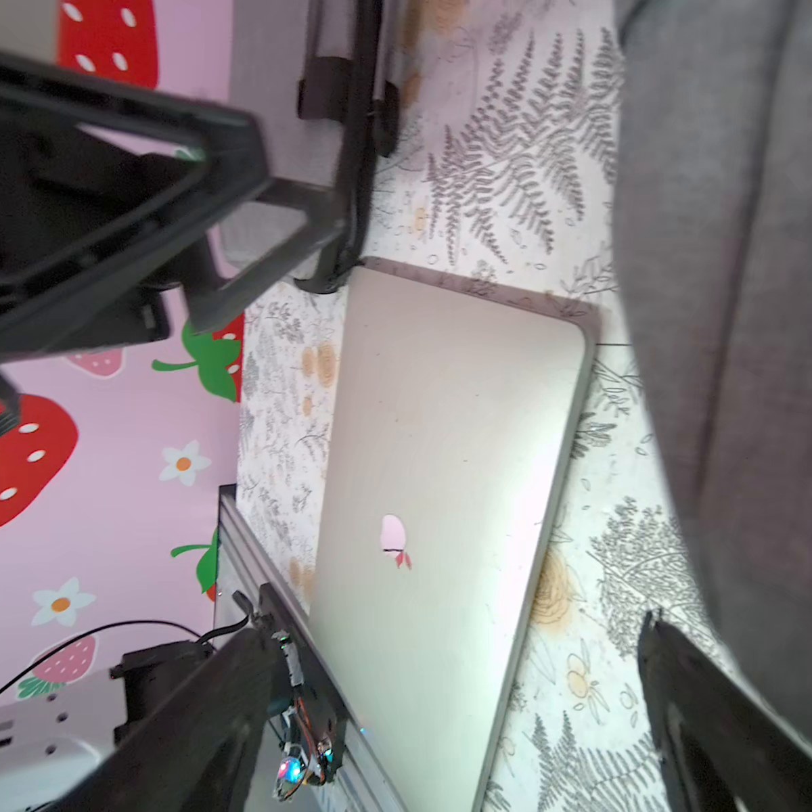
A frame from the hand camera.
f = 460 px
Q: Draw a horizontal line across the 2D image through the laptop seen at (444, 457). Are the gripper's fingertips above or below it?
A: In the 2D image, the gripper's fingertips are below the laptop seen at (444, 457).
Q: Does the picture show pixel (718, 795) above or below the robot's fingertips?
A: In the picture, pixel (718, 795) is below the robot's fingertips.
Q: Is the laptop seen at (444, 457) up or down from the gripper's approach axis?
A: Move down.
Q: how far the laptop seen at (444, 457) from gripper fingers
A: Around 16.4 cm to the laptop seen at (444, 457).
